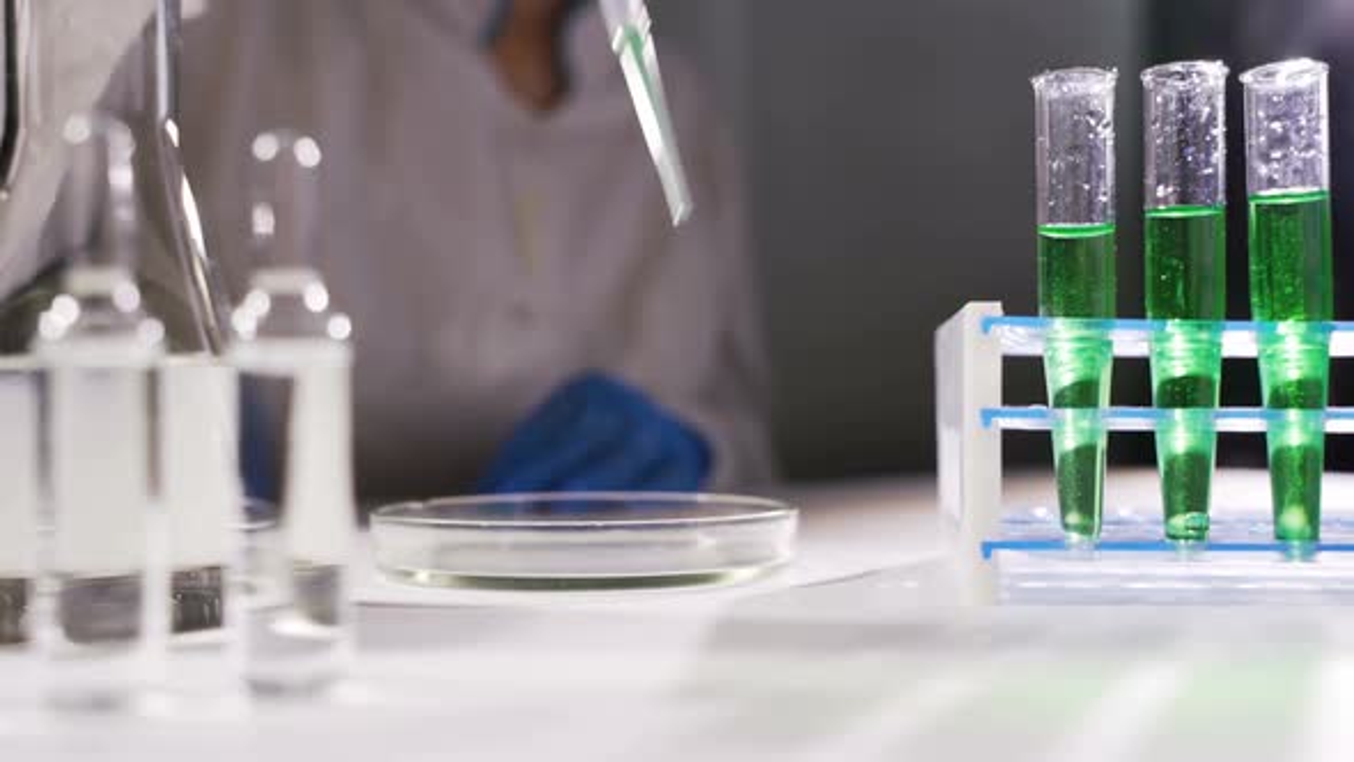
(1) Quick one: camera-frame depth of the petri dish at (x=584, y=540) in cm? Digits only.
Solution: 58.0
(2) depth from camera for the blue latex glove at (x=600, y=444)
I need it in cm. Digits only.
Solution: 87.7
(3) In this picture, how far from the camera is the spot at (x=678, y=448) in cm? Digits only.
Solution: 87.8
